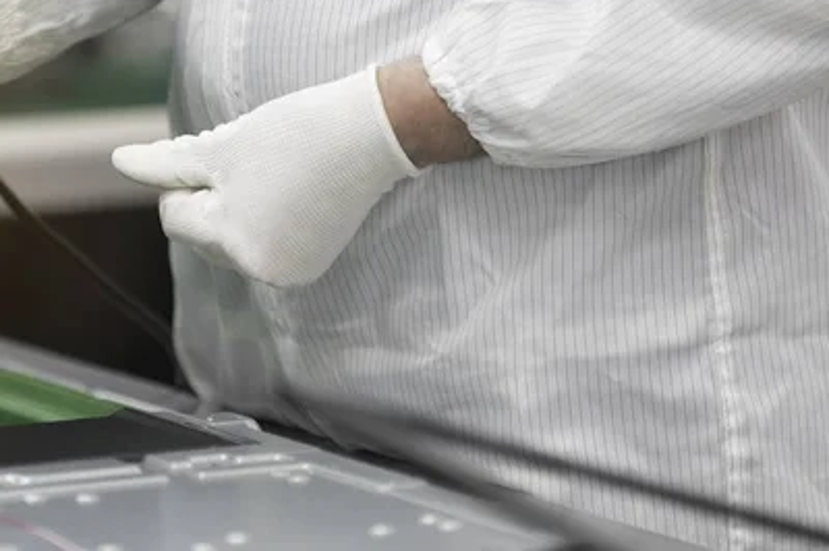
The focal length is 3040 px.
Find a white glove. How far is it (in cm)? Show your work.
Position in the image: (278, 181)
Endpoints: (160, 214), (398, 146)
Size in pixels = √((398 − 160)² + (214 − 146)²) = 248 px
Real size ≈ 11.6 cm
Depth = focal length × real size / size in pixels = 3040 × 11.6 / 248 = 142.2 cm
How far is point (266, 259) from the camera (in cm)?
143.3
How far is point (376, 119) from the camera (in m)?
1.376
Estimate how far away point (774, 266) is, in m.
1.412
